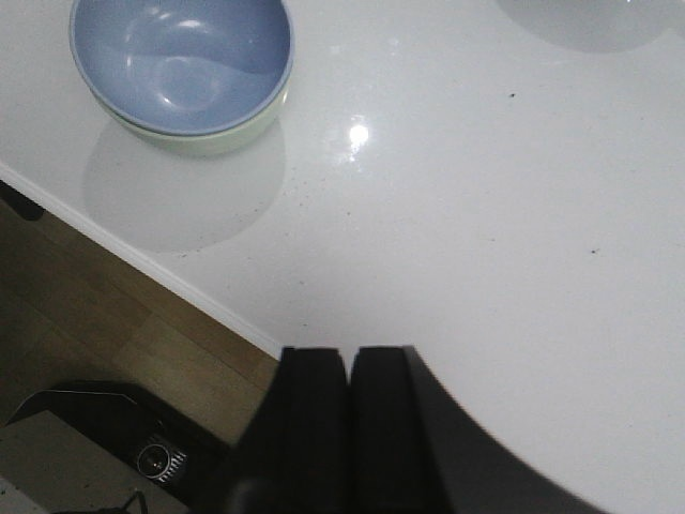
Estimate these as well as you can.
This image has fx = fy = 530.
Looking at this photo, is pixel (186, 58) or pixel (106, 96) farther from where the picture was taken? Pixel (186, 58).
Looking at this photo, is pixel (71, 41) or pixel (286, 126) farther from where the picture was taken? Pixel (286, 126).
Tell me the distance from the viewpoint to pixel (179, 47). ~15.2 inches.
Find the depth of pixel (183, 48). ~15.2 inches.
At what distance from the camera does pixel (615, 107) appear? ~16.6 inches.
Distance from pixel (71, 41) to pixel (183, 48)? ~3.4 inches.
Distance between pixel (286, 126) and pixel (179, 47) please ~3.7 inches.
